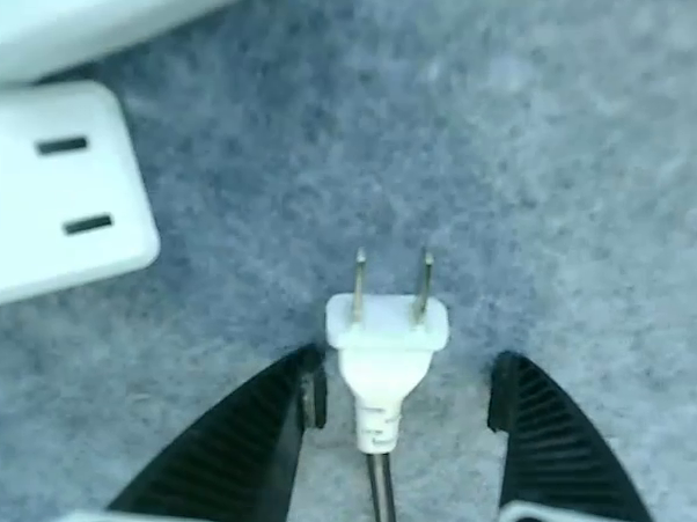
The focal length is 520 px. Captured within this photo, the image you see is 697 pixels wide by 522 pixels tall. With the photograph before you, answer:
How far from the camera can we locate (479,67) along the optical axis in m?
0.090

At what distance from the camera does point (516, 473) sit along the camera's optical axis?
0.085 metres

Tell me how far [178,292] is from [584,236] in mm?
85

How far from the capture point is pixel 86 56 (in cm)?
8.3

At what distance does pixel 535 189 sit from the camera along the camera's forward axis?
3.89 inches

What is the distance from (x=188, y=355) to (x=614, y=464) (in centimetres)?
8.9

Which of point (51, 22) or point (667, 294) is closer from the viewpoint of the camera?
point (51, 22)

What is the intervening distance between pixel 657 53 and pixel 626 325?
55 mm

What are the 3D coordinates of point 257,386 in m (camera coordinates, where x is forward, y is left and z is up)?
(0.108, 0.019, -0.026)

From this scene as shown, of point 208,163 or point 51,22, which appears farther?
point 208,163

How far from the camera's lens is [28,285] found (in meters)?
0.080

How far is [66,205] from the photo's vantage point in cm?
7.8

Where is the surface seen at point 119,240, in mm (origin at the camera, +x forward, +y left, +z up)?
(83, 36, 3)

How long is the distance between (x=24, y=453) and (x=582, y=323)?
0.142 meters

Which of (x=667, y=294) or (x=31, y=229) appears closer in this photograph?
(x=31, y=229)

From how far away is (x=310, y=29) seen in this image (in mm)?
89

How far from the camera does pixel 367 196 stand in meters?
0.101
